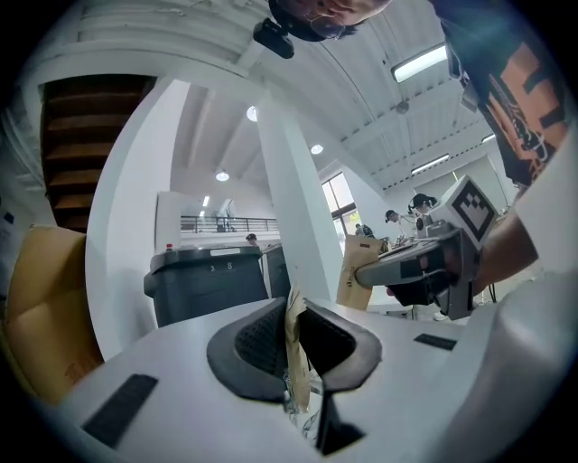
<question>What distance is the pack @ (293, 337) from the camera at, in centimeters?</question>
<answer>Roughly 8.8 cm from the viewpoint.</answer>
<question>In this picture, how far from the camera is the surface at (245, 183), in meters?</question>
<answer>Approximately 6.424 m.</answer>
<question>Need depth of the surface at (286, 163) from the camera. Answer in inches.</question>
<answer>Around 28.0 in.</answer>
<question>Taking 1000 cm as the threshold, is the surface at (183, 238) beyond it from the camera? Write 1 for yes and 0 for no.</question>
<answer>0</answer>
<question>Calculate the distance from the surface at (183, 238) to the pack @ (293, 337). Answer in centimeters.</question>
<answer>About 626.3 cm, straight-line.</answer>
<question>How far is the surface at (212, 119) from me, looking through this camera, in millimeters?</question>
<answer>Close to 2926 mm.</answer>
